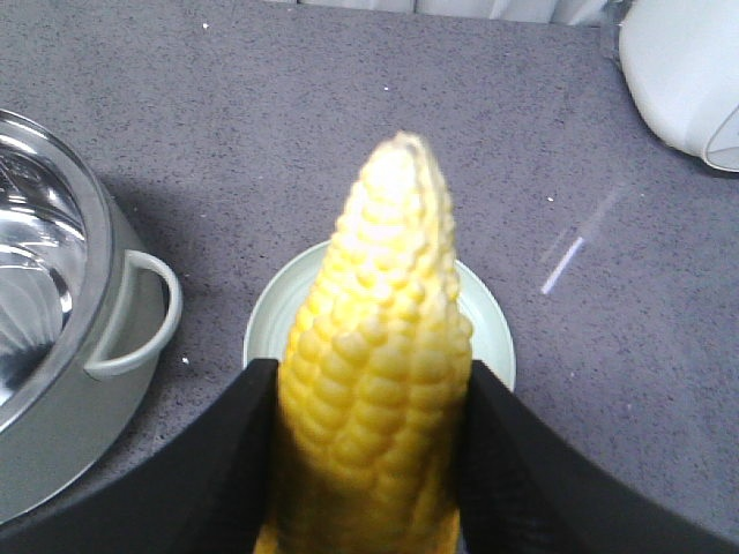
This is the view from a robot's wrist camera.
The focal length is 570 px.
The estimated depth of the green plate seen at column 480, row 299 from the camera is 42 centimetres.
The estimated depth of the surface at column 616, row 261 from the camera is 47 centimetres.
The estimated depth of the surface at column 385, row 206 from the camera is 10 centimetres.
